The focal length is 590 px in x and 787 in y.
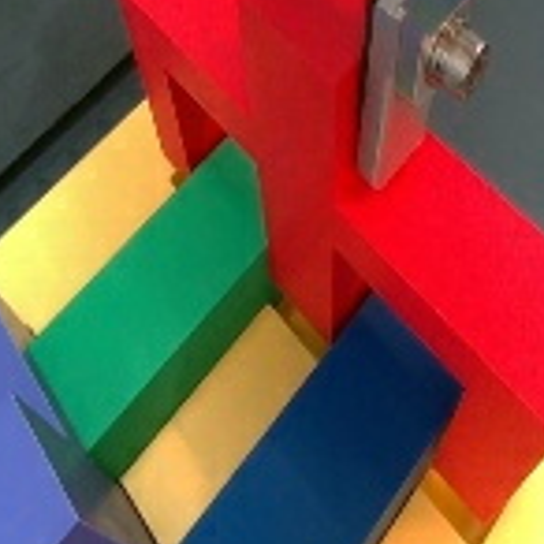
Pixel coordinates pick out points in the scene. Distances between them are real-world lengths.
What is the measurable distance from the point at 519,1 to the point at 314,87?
0.273 m

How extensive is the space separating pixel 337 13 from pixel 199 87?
6.2 centimetres

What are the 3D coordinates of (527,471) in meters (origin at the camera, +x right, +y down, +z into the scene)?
(0.061, 0.036, 0.139)

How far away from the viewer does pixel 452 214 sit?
14.0 centimetres

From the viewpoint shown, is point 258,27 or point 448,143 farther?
point 448,143

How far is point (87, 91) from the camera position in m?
0.334

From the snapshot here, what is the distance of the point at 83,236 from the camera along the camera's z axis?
0.797ft

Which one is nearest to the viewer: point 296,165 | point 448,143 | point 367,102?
point 367,102

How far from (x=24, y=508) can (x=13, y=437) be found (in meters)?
0.013

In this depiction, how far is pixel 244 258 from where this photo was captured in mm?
201

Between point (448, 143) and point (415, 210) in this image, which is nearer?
point (415, 210)

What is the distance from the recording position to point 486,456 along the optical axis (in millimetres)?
151

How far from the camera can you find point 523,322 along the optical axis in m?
0.129

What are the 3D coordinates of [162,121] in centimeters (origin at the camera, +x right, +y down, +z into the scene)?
(-4.1, -4.3, 22.0)

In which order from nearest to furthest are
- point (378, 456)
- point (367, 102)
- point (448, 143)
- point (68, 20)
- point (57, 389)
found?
point (367, 102) < point (378, 456) < point (57, 389) < point (448, 143) < point (68, 20)

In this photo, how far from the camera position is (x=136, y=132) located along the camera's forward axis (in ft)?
0.854

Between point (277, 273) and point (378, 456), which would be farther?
point (277, 273)

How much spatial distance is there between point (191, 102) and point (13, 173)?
171mm

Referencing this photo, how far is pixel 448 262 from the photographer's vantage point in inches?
5.31

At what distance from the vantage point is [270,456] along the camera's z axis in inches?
6.90

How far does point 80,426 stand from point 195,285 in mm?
49

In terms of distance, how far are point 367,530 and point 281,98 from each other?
0.091 metres

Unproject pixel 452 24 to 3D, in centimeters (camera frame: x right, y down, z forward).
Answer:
(3.4, -3.5, 10.5)
